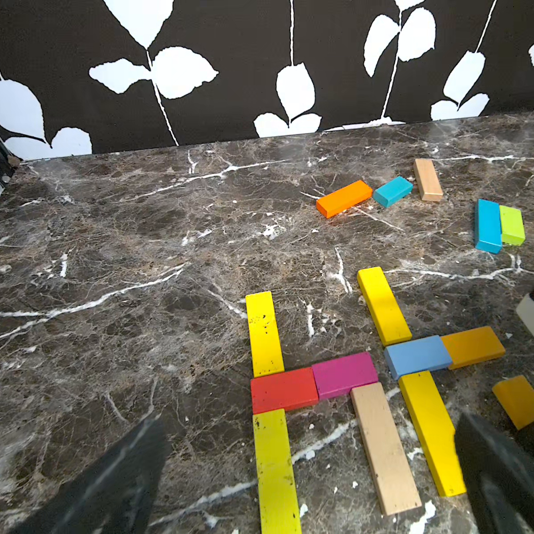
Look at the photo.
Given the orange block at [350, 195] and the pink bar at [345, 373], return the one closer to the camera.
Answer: pink bar
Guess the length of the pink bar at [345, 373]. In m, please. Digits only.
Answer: 0.059
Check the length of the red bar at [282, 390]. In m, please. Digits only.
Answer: 0.059
